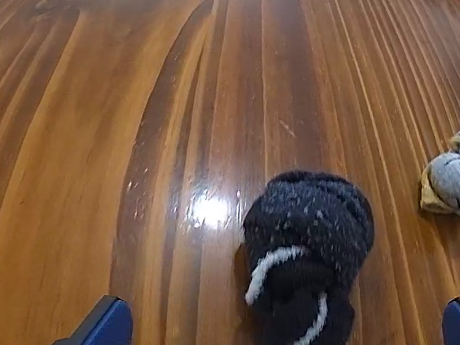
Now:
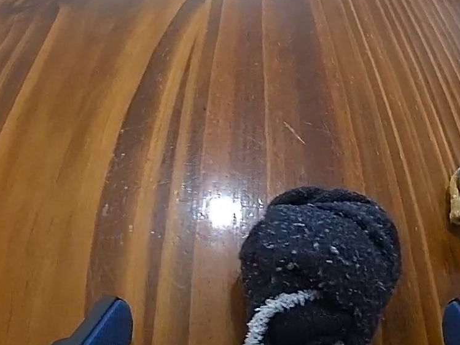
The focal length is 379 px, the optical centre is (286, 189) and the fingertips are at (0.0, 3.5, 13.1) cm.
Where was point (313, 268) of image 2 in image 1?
[303, 227]
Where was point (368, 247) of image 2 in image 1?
[346, 215]
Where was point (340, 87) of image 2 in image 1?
[328, 90]
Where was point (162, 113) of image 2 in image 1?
[176, 108]
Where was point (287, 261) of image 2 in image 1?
[283, 221]
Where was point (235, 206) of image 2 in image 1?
[239, 187]
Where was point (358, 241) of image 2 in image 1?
[339, 210]
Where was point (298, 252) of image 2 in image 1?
[292, 215]
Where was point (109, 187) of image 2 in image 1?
[132, 169]
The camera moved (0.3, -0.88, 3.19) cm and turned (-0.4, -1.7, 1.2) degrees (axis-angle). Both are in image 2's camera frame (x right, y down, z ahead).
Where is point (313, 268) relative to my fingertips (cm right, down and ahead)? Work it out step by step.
In image 1: (303, 227)
Lens distortion: small
With the camera's turn undone = (303, 227) rotated by (0.4, 1.7, -1.2) degrees = (315, 224)
Parallax in y = 224 − 268 = -44 px
Pixels from centre = 224 − 189 = 35 px
Depth = (focal length × move down − pixels from centre × move ahead) ÷ parallax = (379 × (-0.88) − 35 × 3.19) ÷ (-44) = (-333.52 − 111.65) ÷ (-44) = -445.17 ÷ (-44) = 10.1 cm
Right of the camera = (x − centre x) × depth ÷ focal length = (313 − 286) × 10.1 ÷ 379 = 0.7 cm
Down from the camera = (y − centre y) × depth ÷ focal length = (268 − 189) × 10.1 ÷ 379 = 2.1 cm
From the fingertips = (right, down, depth) − fingertips = (0.7, 2.1, 10.1) − (0.0, 3.5, 13.1) = (0.7, -1.4, -3.0) cm
Would the fingertips close on that exact spot? no
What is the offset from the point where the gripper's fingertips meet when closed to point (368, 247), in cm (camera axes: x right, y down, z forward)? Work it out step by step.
In image 1: (346, 215)
Lens distortion: small
With the camera's turn undone = (346, 215) rotated by (0.4, 1.7, -1.2) degrees = (358, 211)
Parallax in y = 211 − 247 = -36 px
Pixels from centre = 211 − 189 = 22 px
Depth = (focal length × move down − pixels from centre × move ahead) ÷ parallax = (379 × (-0.88) − 22 × 3.19) ÷ (-36) = (-333.52 − 70.18) ÷ (-36) = -403.7 ÷ (-36) = 11.2 cm
Right of the camera = (x − centre x) × depth ÷ focal length = (368 − 286) × 11.2 ÷ 379 = 2.4 cm
Down from the camera = (y − centre y) × depth ÷ focal length = (247 − 189) × 11.2 ÷ 379 = 1.7 cm
From the fingertips = (right, down, depth) − fingertips = (2.4, 1.7, 11.2) − (0.0, 3.5, 13.1) = (2.4, -1.8, -1.9) cm
Would the fingertips close on that exact spot? no
